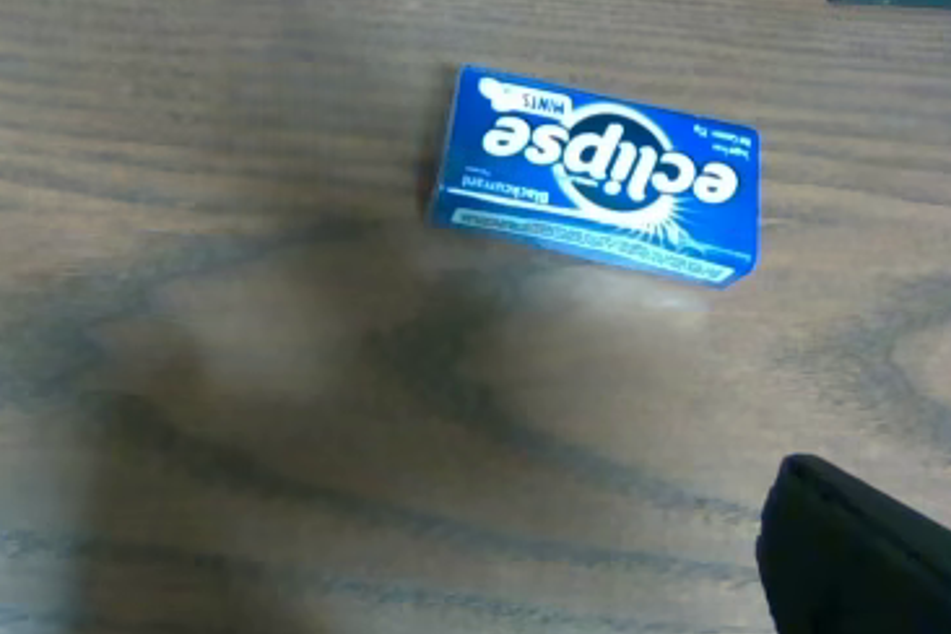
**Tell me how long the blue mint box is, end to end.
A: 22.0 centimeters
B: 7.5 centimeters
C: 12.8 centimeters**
B

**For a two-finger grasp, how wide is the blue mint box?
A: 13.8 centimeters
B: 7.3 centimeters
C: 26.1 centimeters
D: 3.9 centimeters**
D

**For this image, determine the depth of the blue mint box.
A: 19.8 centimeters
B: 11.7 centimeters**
A

